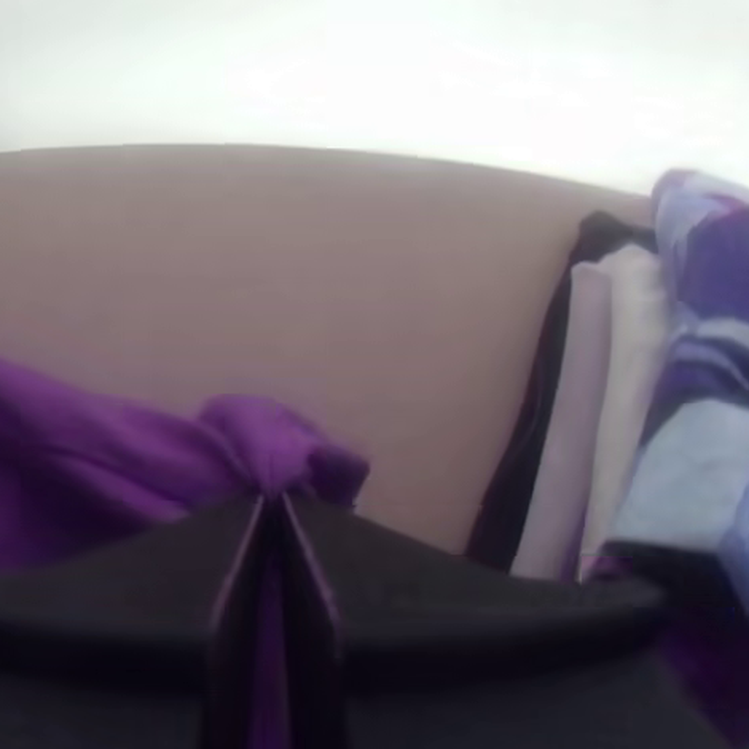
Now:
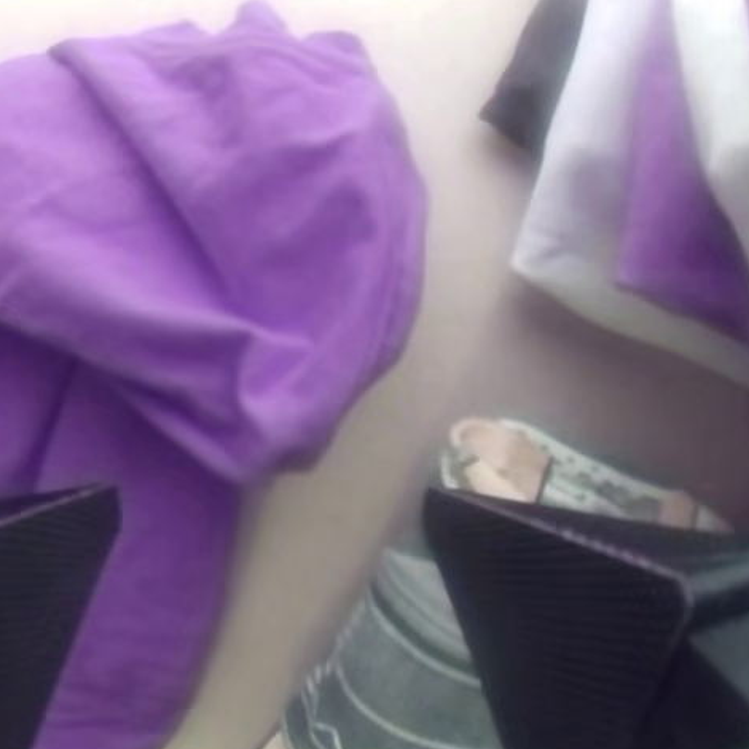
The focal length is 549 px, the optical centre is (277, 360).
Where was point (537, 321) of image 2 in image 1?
hidden
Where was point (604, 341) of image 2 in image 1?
hidden
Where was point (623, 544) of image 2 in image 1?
on the gripper
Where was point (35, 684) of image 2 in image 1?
on the gripper
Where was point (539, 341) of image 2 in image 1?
hidden
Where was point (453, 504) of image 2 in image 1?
on the gripper
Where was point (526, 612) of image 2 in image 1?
on the gripper
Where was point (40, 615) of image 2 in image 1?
on the gripper
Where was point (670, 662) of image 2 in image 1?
on the gripper
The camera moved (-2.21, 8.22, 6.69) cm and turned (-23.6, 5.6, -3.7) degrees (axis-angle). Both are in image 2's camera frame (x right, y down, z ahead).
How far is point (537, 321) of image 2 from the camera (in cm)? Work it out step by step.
Same point in image 1: hidden, so can't triangulate
Depth by eye ≈ 16.0 cm
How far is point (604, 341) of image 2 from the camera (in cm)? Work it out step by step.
Same point in image 1: hidden, so can't triangulate
Depth by eye ≈ 15.6 cm
